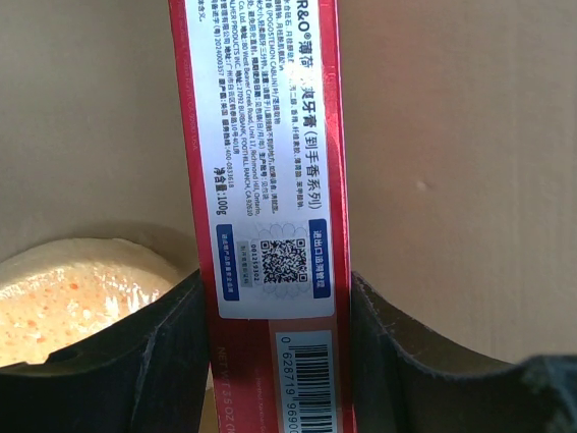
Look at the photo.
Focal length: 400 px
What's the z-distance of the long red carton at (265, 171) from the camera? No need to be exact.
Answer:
Around 11 centimeters.
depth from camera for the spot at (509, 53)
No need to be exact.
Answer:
Around 15 centimeters.
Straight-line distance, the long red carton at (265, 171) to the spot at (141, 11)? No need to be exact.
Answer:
Around 13 centimeters.
